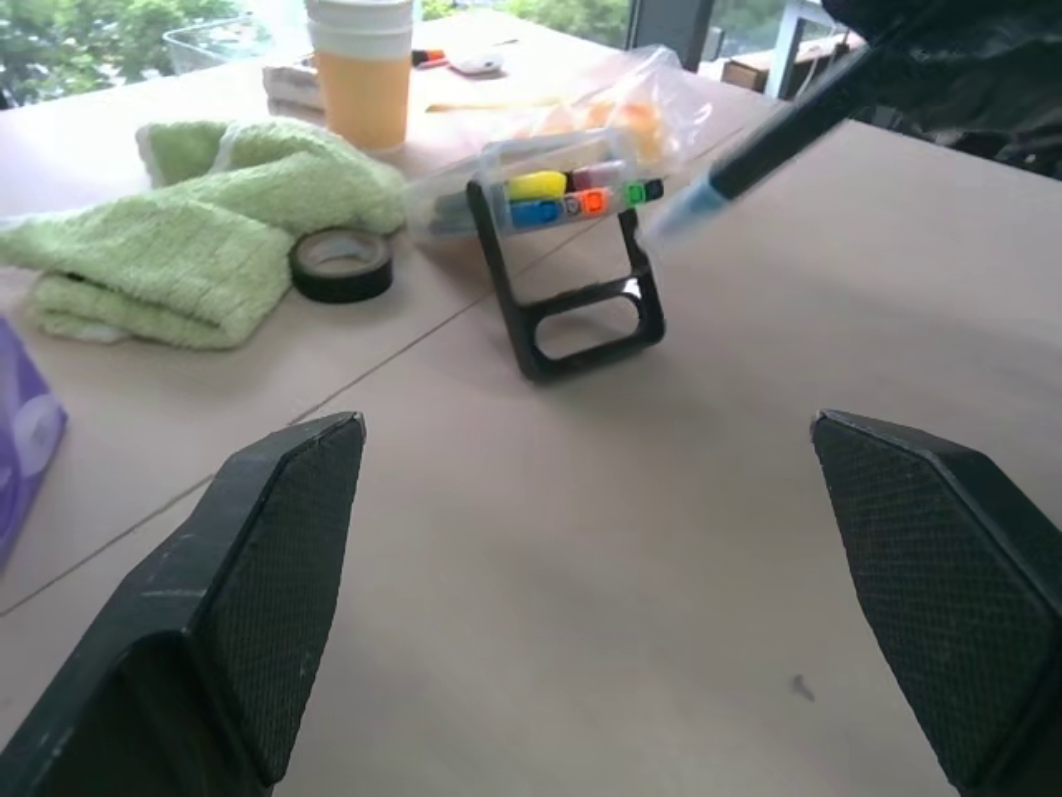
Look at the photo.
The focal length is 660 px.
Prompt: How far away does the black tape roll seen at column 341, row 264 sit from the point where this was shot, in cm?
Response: Maybe 33.1cm.

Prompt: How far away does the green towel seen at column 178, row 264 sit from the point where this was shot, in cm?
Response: Maybe 28.0cm.

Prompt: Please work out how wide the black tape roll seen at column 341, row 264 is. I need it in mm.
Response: 49mm wide.

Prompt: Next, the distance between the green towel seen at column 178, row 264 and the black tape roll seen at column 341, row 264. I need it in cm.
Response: I'd say 7.6cm.

